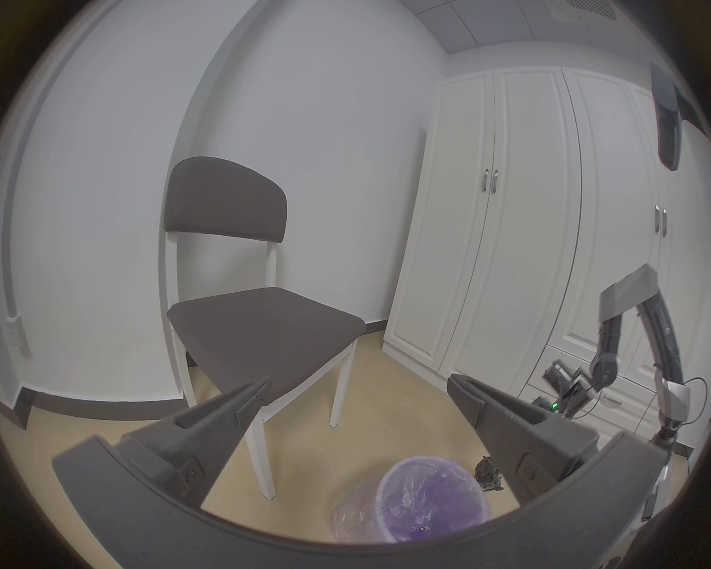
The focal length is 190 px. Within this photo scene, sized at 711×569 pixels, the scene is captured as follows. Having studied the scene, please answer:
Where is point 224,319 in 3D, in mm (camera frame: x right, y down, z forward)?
(-275, 69, 352)

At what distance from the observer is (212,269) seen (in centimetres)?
64.8

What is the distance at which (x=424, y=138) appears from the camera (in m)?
1.183

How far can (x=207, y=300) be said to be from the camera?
406 mm

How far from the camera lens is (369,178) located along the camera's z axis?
100.1cm

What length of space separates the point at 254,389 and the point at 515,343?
91.6 centimetres

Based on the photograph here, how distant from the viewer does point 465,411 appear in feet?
0.222

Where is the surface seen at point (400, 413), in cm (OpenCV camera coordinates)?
(19.0, 54.0, 71.0)

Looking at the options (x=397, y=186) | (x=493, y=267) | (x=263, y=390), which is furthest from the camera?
(x=397, y=186)

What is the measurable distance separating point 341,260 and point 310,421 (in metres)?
0.781

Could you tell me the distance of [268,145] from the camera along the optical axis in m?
0.634

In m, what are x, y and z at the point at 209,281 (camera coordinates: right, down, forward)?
(-0.580, -0.020, 0.651)

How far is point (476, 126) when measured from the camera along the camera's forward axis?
0.673 m

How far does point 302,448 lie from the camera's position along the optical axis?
0.488 meters

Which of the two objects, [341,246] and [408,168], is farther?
[408,168]

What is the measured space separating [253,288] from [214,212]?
1.448ft

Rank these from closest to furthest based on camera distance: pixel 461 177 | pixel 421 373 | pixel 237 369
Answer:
pixel 237 369, pixel 461 177, pixel 421 373

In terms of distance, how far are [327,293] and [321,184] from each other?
568 mm

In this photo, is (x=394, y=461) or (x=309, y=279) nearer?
(x=394, y=461)

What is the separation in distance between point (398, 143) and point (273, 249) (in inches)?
41.44

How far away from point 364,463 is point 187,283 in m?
0.894

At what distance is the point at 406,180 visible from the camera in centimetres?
119.6

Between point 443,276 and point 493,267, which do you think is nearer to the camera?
point 493,267
